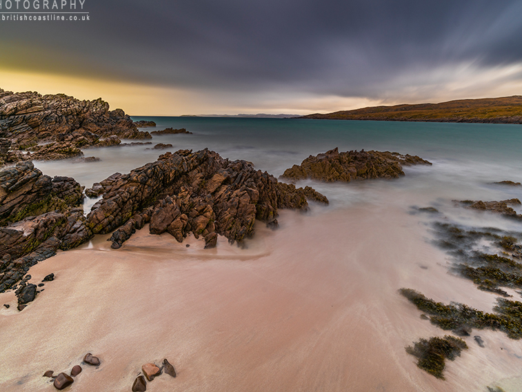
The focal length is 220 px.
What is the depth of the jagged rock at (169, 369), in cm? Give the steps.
Opposite edges: (165, 358), (173, 377)
Physical span ≈ 33.1 cm
Span in pixels = √((173 - 165)² + (377 - 358)²) = 21 px
Distance = focal length · physical span / span in pixels = 220 · 33.1 / 21 = 346.8 cm
